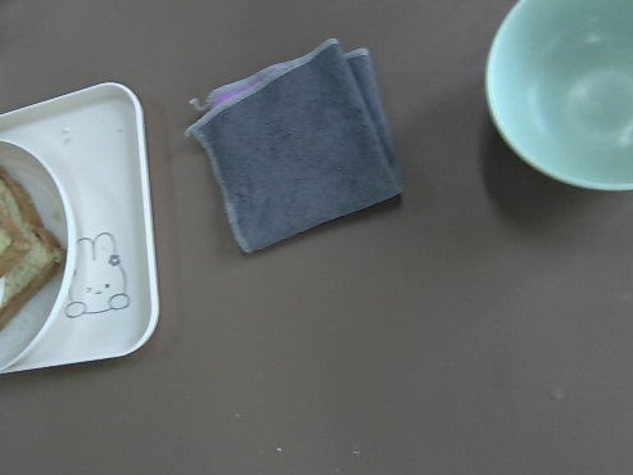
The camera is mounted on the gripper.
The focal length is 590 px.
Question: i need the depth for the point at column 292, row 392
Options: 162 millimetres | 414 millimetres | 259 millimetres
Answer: 414 millimetres

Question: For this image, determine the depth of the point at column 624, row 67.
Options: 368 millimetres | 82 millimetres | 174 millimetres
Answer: 368 millimetres

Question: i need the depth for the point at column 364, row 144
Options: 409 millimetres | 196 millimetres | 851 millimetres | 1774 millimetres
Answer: 409 millimetres

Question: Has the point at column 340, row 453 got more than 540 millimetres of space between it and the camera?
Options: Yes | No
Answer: No

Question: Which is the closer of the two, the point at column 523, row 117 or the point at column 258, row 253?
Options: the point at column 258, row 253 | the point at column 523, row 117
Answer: the point at column 523, row 117

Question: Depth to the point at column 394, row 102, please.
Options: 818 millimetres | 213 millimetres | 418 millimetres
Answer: 418 millimetres

